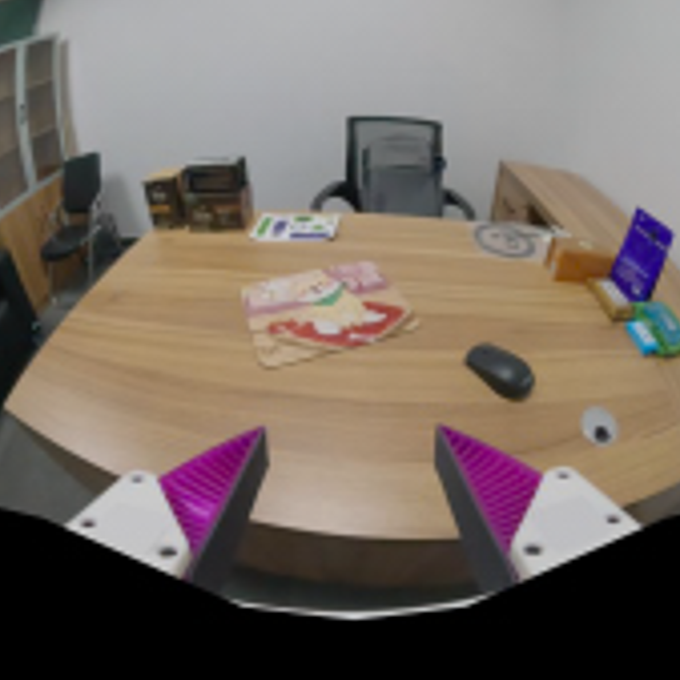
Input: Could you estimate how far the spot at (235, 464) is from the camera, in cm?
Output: 13.0 centimeters
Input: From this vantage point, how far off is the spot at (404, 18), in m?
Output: 1.178 meters
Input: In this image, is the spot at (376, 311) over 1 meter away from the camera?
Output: no
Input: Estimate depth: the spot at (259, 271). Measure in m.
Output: 0.667 meters
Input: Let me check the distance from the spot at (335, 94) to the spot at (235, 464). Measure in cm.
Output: 192.8 centimeters
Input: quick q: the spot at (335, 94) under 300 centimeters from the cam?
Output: yes
